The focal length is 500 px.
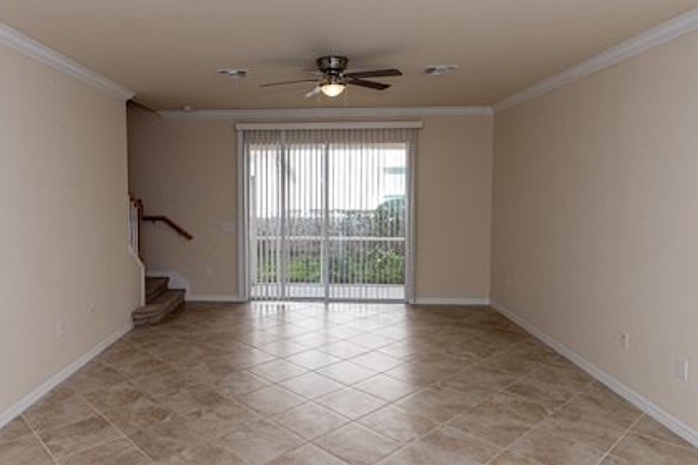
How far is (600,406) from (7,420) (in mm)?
4385

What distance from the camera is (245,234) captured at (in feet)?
23.4

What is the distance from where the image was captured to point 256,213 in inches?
281

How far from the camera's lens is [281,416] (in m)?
3.73

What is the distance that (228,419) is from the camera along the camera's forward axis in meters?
3.63

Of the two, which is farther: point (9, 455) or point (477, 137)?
point (477, 137)

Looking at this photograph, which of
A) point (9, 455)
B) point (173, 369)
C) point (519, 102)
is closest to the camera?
point (9, 455)

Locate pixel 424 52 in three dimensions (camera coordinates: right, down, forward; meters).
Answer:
(0.58, -1.45, 4.13)

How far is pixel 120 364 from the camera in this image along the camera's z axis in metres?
4.58

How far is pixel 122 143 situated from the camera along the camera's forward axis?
5.38m

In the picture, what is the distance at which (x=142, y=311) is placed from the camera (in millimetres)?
5813

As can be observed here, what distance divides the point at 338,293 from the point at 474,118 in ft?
10.1

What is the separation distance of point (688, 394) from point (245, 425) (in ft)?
9.68

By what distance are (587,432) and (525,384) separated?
85cm

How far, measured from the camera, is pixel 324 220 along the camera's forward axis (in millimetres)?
7170

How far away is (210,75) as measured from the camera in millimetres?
4665

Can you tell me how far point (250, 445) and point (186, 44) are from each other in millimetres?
2872

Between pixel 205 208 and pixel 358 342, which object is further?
pixel 205 208

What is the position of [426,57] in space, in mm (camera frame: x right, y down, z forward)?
(620, -1467, 4288)

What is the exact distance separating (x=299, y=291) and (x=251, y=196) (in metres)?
1.54

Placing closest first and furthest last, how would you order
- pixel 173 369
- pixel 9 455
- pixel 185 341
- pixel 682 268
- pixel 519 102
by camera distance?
pixel 9 455, pixel 682 268, pixel 173 369, pixel 185 341, pixel 519 102

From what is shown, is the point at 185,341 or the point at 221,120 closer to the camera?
the point at 185,341

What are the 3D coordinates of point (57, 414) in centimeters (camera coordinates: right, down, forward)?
(-217, 135, 354)
